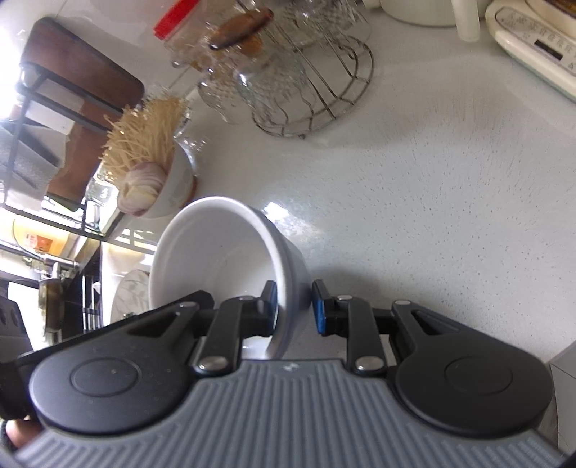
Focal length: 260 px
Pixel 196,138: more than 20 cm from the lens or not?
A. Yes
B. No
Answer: A. Yes
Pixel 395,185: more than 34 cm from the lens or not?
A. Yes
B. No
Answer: B. No
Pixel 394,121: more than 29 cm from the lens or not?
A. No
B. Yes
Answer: A. No
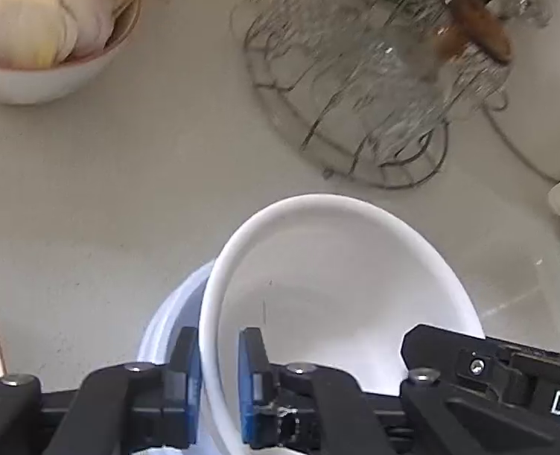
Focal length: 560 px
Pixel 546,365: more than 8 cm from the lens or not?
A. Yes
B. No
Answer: A. Yes
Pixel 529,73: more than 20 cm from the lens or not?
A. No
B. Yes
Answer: B. Yes
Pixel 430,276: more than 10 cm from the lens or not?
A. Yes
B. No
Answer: A. Yes
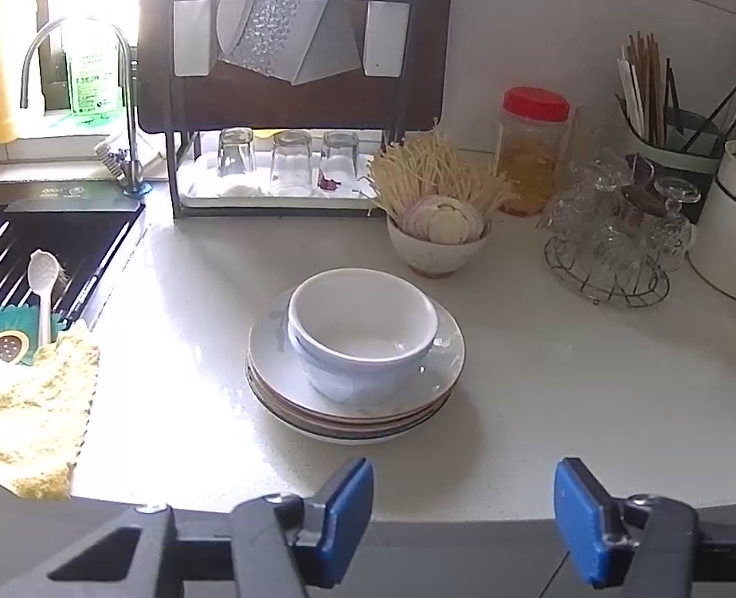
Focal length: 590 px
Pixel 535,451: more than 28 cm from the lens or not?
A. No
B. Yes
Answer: B. Yes
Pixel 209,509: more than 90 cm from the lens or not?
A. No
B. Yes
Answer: A. No
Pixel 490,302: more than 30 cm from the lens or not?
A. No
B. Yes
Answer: B. Yes
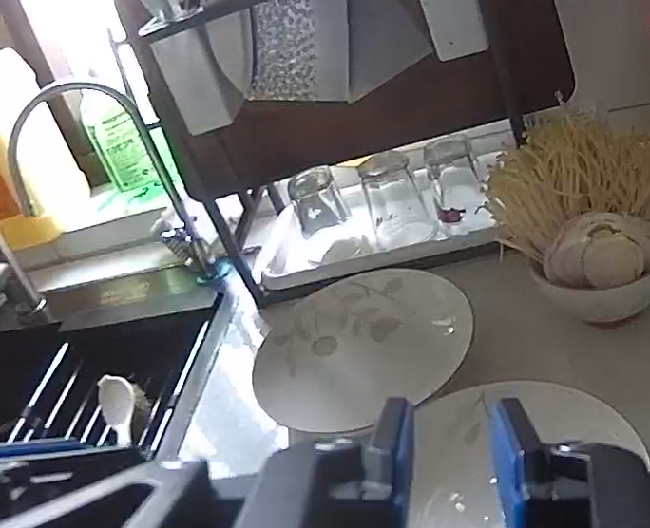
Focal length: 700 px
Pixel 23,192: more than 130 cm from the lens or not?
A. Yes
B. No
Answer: B. No
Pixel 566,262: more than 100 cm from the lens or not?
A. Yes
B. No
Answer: B. No
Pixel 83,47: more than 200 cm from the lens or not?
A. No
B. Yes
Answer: A. No
